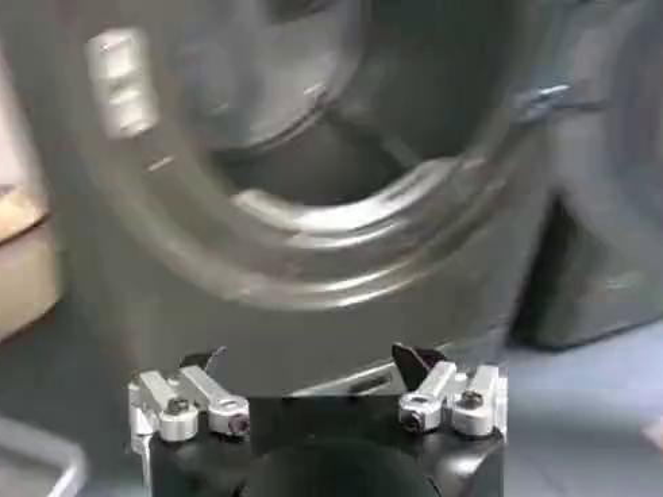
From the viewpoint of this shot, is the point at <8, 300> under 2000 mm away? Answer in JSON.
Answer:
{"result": true}
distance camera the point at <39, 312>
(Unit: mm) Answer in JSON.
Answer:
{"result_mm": 950}
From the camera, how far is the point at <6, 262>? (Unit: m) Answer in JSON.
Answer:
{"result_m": 0.830}
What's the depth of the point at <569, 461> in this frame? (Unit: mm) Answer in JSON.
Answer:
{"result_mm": 630}
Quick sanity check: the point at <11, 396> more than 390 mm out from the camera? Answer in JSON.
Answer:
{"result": true}
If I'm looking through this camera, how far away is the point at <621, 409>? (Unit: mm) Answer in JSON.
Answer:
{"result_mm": 703}
